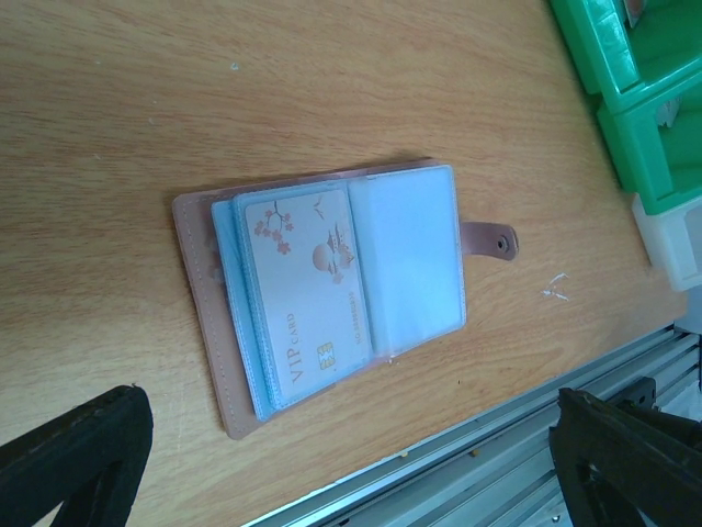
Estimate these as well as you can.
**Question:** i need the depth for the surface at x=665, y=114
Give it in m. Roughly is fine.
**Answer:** 0.44 m

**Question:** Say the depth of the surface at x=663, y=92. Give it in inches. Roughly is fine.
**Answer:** 13 in

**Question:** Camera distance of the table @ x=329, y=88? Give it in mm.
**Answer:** 210 mm

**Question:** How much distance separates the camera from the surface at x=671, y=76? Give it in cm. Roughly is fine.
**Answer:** 33 cm

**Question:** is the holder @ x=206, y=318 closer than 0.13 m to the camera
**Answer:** nope

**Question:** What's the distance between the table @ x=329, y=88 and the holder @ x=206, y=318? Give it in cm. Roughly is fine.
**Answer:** 12 cm

